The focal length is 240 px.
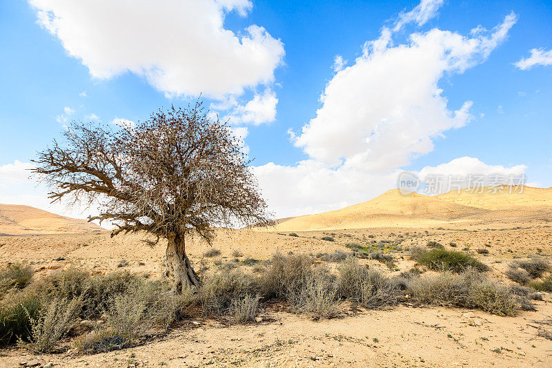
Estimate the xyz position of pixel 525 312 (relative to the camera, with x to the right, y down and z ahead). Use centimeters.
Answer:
(728, 374, 702)

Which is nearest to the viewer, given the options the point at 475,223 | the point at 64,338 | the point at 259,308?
the point at 64,338

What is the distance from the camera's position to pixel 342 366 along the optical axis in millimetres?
3688

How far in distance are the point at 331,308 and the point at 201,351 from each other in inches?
136

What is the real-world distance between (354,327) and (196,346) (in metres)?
3.47

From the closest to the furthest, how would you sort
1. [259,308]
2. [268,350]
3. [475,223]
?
[268,350] → [259,308] → [475,223]

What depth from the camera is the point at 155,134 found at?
749cm

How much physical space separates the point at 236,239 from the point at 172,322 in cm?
2057

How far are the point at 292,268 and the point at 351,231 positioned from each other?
40.1 meters

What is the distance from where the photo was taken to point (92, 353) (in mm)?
4297

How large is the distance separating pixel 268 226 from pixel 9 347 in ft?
22.5

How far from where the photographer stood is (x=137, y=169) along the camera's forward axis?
23.2 ft

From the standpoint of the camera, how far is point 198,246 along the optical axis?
2538 centimetres

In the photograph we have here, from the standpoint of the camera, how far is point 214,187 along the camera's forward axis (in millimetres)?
7172

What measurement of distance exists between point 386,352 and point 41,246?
3438 cm

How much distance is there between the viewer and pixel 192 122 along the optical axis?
7.82 metres

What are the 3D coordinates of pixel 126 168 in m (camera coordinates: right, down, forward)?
(-4.63, -0.49, 7.46)

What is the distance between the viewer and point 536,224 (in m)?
37.9

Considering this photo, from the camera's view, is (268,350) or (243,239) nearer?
(268,350)

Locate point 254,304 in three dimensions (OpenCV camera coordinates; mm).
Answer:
(-565, 3226, 6461)

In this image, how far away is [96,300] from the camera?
703 centimetres

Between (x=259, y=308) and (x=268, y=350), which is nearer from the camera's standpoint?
(x=268, y=350)

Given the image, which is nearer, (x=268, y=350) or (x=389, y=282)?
(x=268, y=350)
